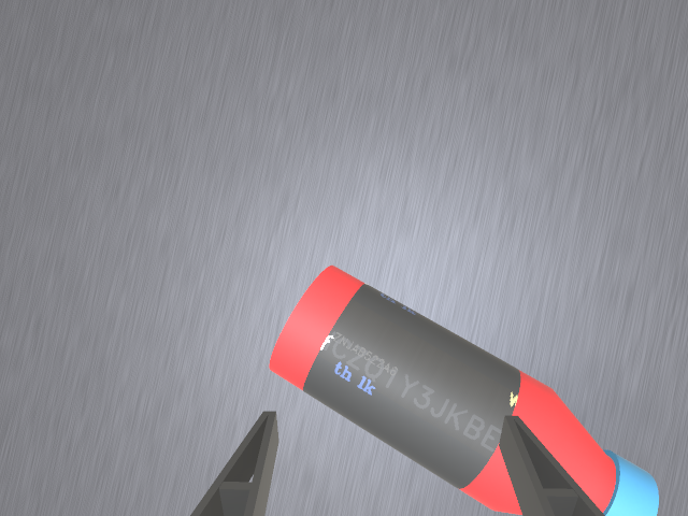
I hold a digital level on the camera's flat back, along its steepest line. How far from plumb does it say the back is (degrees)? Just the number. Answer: 79
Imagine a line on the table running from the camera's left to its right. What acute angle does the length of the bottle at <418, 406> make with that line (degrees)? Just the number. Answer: 29
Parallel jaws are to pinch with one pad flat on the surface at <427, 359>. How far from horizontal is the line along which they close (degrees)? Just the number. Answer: 57
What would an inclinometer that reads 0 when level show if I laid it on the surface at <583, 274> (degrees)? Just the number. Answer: 0
